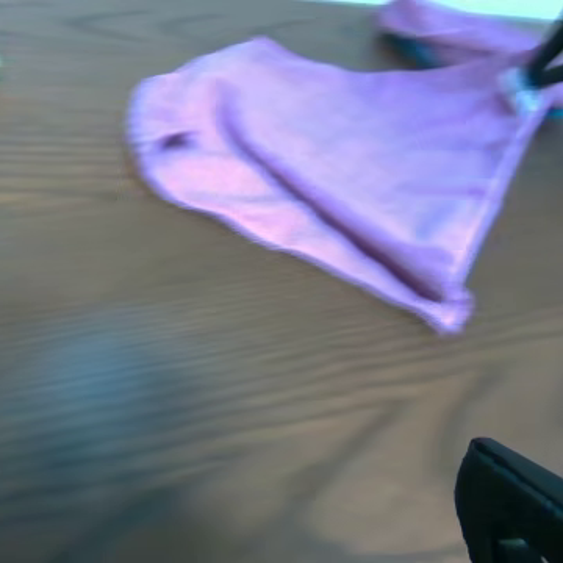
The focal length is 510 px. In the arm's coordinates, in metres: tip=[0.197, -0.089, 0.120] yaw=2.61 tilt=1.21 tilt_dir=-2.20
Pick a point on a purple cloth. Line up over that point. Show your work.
Purple cloth: pixel (349, 163)
Where the gripper would land: below the image
Gap right in the image ≈ 0.130 m
Gap up in the image ≈ 0.296 m
Image right, in the arm's axes = (cos(yaw), sin(yaw)) = (cos(2.61), sin(2.61)) = (-0.862, 0.507)
Image up, in the arm's axes = (-sin(yaw), cos(yaw)) = (-0.507, -0.862)
Move = gap right × image right + gap up × image up = 0.130 × (-0.862, 0.507) + 0.296 × (-0.507, -0.862) = (-0.262, -0.189) m
Target = tip + move = (0.197, -0.089) + (-0.262, -0.189) = (-0.065, -0.278) m
Length of the move = √((-0.262)² + (-0.189)²) = 0.323 m
Lined up to begin with (within 0.02 m)? 0.323 ≥ 0.02, so no
